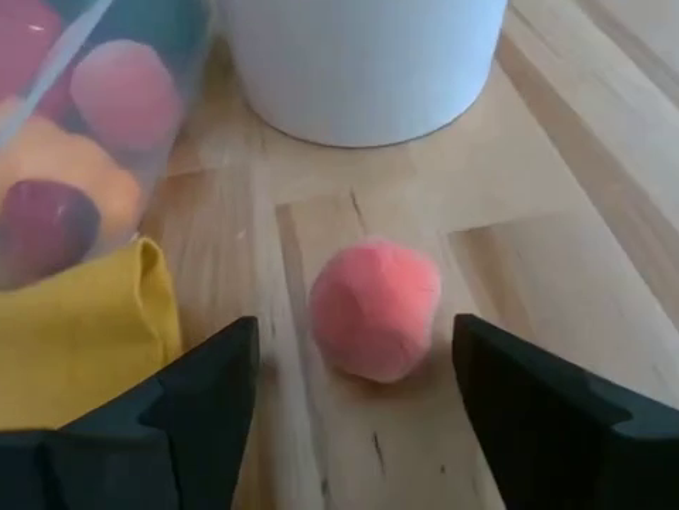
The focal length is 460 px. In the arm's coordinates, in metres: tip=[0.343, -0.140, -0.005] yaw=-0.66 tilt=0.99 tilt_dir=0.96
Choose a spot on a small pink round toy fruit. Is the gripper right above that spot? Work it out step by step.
Small pink round toy fruit: at (376, 288)
Spot straight below the gripper: (364, 334)
Offset right in the picture ≈ 0.003 m
Offset up in the picture ≈ 0.002 m
Picture right, in the arm's axes = (cos(yaw), sin(yaw)) = (cos(-0.66), sin(-0.66)) = (0.790, -0.613)
Picture up, in the arm's axes = (-sin(yaw), cos(yaw)) = (0.613, 0.790)
Move = offset right × picture right + offset up × picture up = 0.003 × (0.790, -0.613) + 0.002 × (0.613, 0.790) = (0.004, 0.000) m
Goal = tip + move = (0.343, -0.140) + (0.004, 0.000) = (0.347, -0.140) m
Distance to move = √(0.004² + 0.000²) = 0.004 m
Lined up (within 0.02 m)? 0.004 < 0.02, so yes
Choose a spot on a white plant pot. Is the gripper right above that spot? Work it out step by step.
White plant pot: at (364, 70)
Spot straight below the gripper: (364, 334)
Offset right in the picture ≈ 0.005 m
Offset up in the picture ≈ 0.067 m
Picture right, in the arm's axes = (cos(yaw), sin(yaw)) = (cos(-0.66), sin(-0.66)) = (0.790, -0.613)
Picture up, in the arm's axes = (-sin(yaw), cos(yaw)) = (0.613, 0.790)
Move = offset right × picture right + offset up × picture up = 0.005 × (0.790, -0.613) + 0.067 × (0.613, 0.790) = (0.045, 0.050) m
Goal = tip + move = (0.343, -0.140) + (0.045, 0.050) = (0.388, -0.090) m
Distance to move = √(0.045² + 0.050²) = 0.067 m
Lined up (within 0.02 m)? 0.067 ≥ 0.02, so no
